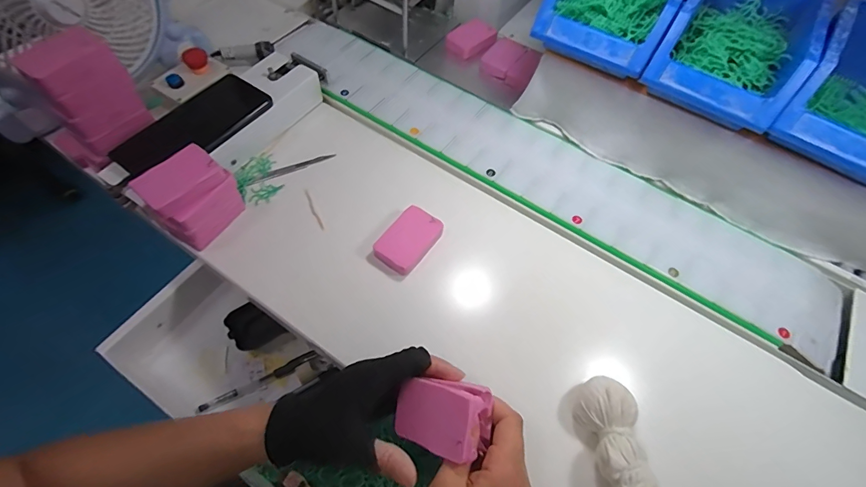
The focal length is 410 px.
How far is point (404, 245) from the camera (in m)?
0.43
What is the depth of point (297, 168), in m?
0.49
